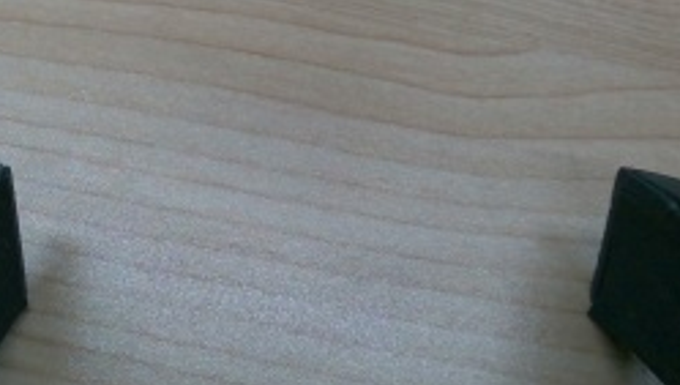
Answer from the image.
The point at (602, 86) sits 12 cm from the camera.
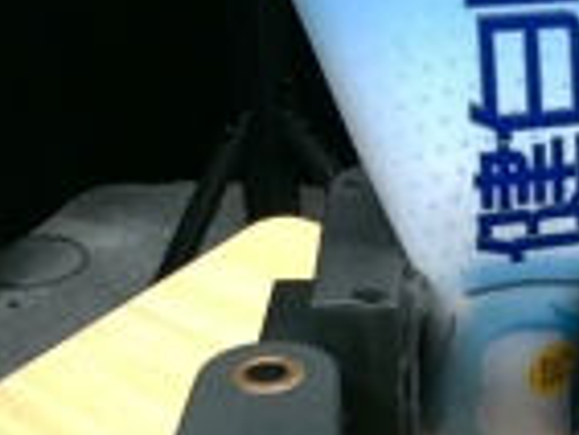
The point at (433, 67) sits 8 cm from the camera.
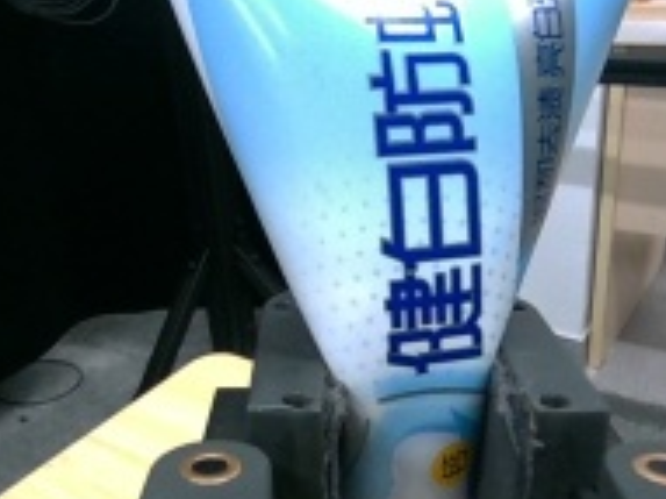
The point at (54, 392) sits 171 cm from the camera.
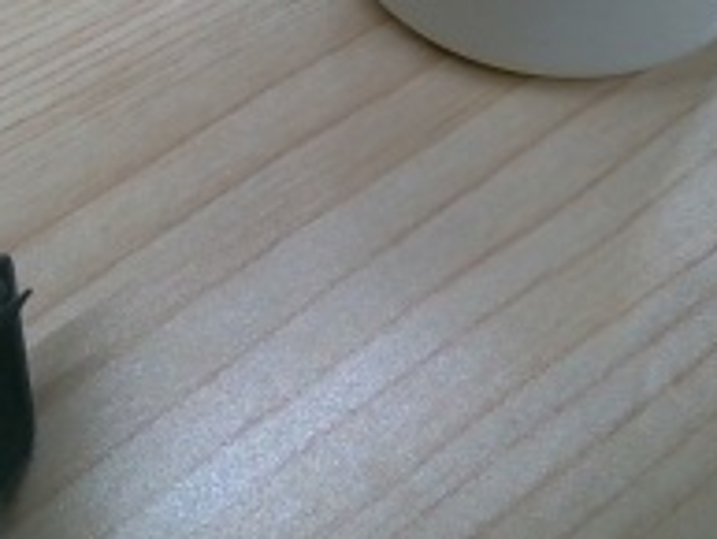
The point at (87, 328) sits 10 cm from the camera.
